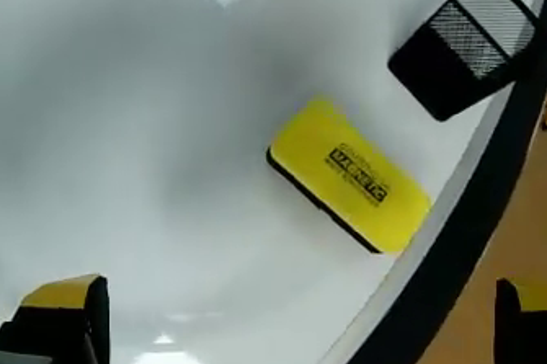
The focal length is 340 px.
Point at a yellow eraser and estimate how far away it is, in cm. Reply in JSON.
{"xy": [332, 164], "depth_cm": 21.1}
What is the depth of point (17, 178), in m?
0.179
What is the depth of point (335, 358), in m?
0.197
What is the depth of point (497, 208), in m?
0.268
